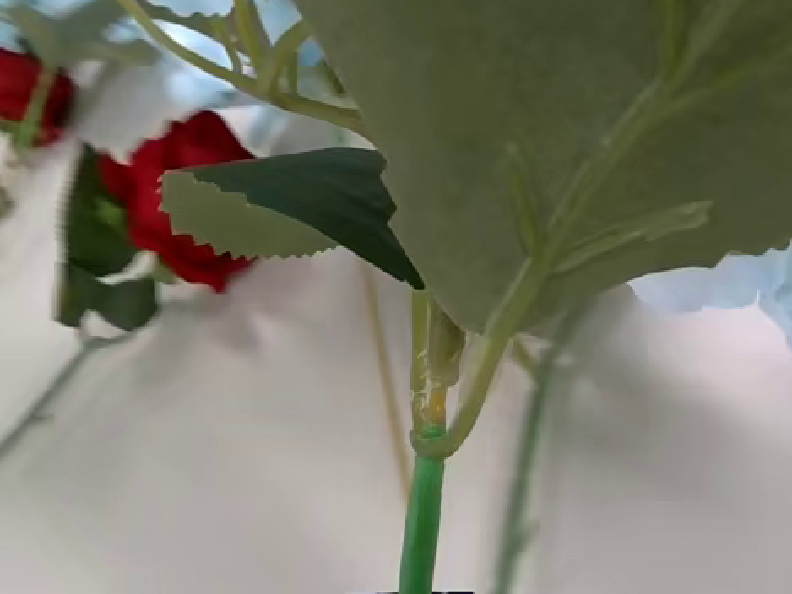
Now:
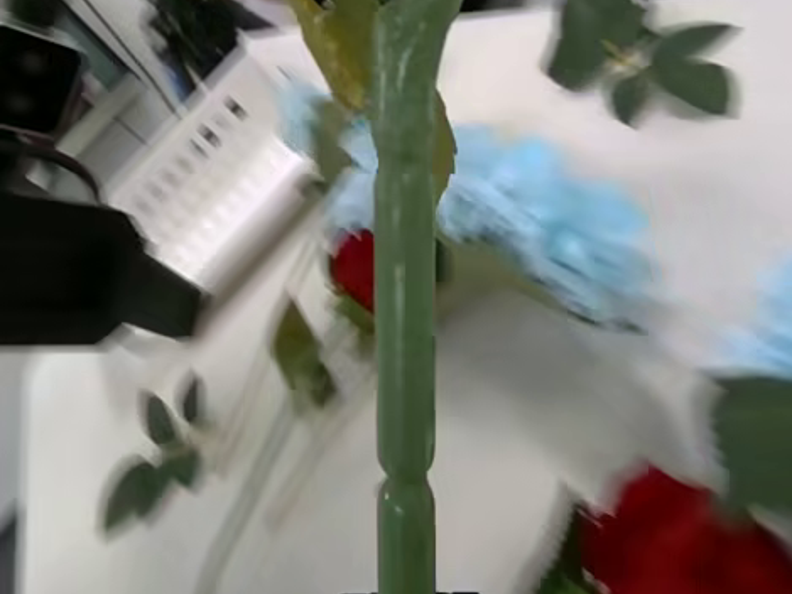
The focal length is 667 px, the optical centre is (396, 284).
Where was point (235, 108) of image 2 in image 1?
out of view
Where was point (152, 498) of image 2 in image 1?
out of view
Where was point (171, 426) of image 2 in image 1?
out of view
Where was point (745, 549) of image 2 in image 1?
[188, 141]
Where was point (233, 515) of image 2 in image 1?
out of view
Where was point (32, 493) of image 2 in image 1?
out of view
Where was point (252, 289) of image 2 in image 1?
out of view
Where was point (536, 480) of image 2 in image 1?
hidden
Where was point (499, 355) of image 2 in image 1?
[120, 122]
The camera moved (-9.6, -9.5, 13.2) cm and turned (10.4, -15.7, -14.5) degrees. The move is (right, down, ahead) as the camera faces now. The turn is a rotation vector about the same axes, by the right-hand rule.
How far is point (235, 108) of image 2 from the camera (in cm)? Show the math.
Same point in image 1: out of view, so can't triangulate
Depth ≈ 87.1 cm
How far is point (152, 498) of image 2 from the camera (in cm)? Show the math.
Same point in image 1: out of view, so can't triangulate
Depth ≈ 52.7 cm
